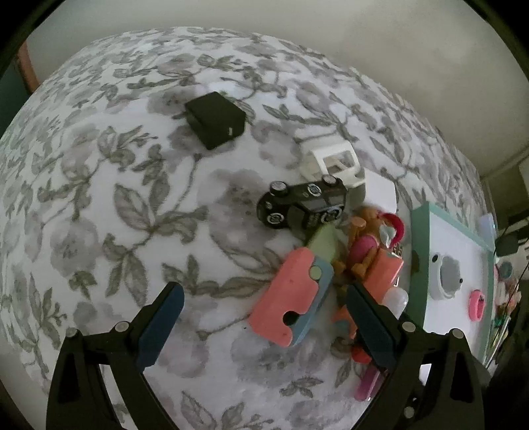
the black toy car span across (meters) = 0.03
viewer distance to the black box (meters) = 0.15
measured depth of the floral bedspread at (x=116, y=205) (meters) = 0.14
